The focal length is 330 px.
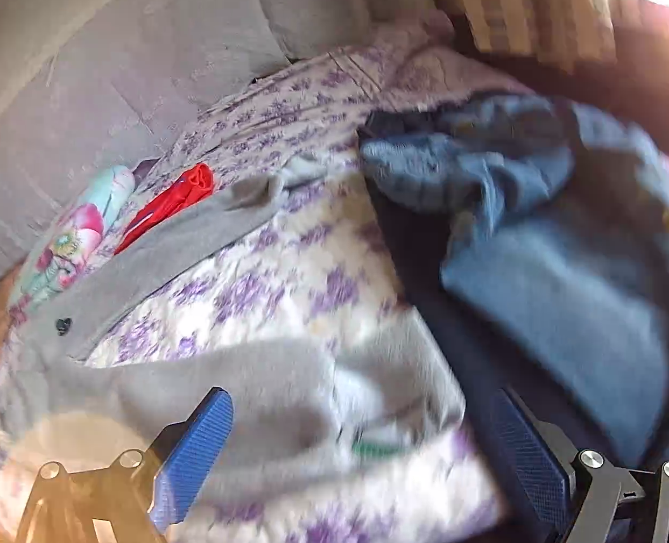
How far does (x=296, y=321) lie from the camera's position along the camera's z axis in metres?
0.255

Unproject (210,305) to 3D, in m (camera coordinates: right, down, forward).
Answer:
(-0.126, 0.033, 0.317)

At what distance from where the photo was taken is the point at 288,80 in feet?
2.359

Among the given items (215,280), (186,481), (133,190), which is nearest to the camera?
(186,481)

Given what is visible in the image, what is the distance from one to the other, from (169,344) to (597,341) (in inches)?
13.68

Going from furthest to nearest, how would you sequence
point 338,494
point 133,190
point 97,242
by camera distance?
point 133,190 → point 97,242 → point 338,494

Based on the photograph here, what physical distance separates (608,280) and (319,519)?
221mm

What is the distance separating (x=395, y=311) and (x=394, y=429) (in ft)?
0.291

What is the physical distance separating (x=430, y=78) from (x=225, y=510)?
2.527 feet

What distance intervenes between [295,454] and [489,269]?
0.528 ft

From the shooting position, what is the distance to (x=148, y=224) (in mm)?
520

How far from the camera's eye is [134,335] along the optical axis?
33.7 cm

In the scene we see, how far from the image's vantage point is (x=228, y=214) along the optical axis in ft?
1.519

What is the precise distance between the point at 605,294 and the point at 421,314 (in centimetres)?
11.8

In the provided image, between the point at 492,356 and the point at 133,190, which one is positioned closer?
the point at 492,356

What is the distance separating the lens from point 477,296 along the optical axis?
0.585 feet

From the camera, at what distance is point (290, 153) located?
0.569 metres

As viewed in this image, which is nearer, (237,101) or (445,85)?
(445,85)

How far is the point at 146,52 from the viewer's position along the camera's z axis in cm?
66.1

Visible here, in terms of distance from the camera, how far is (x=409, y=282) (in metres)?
0.227

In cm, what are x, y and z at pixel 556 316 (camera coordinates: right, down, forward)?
(12.0, 2.3, 14.9)

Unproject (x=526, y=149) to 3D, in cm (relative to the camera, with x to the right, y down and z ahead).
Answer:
(16.3, -11.0, 23.9)

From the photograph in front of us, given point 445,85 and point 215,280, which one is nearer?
point 215,280
